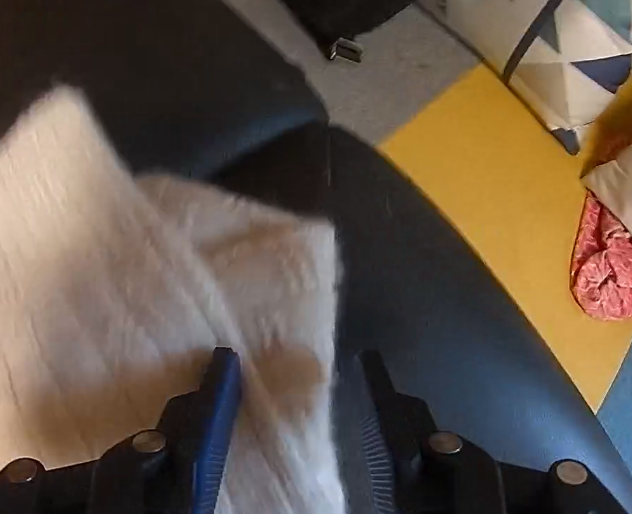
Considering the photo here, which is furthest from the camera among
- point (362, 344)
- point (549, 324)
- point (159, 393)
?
point (549, 324)

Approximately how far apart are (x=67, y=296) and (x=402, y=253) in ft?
0.43

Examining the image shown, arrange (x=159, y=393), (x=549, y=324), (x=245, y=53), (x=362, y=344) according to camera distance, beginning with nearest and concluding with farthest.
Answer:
(x=159, y=393) → (x=362, y=344) → (x=245, y=53) → (x=549, y=324)

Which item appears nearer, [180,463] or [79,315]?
[180,463]

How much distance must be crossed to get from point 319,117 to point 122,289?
12.4cm

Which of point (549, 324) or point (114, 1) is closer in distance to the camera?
point (114, 1)

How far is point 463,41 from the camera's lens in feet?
1.60

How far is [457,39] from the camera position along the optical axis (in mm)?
501

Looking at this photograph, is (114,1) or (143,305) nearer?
(143,305)

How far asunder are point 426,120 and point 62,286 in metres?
0.43

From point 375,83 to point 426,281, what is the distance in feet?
1.19

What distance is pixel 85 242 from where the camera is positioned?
0.425 ft

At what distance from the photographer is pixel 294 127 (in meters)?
0.19

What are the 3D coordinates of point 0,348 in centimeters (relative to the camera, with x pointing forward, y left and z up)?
(11.2, 10.1, -3.0)

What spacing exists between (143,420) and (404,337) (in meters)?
0.10

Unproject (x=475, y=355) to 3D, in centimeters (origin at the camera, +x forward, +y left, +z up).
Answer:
(17.5, -6.9, -4.2)

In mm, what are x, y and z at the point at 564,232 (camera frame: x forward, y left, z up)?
(450, -291, 28)

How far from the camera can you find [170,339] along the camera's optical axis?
12.2 cm

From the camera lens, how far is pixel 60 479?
6.4cm

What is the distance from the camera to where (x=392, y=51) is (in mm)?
488

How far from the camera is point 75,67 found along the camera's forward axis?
7.38 inches

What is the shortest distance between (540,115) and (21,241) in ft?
1.76

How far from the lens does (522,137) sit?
47.4 centimetres
